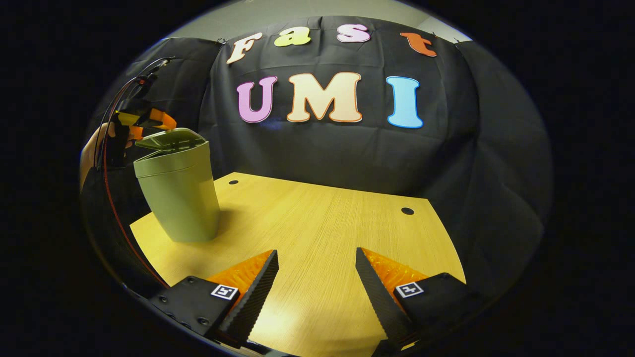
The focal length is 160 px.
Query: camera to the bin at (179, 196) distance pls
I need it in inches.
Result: 11.3
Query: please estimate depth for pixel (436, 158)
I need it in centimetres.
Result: 58.7
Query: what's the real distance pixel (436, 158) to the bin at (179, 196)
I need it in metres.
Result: 0.949
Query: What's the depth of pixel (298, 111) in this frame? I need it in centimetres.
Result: 68.9
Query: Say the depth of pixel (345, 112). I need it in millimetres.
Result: 630
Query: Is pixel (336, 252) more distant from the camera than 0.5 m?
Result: No
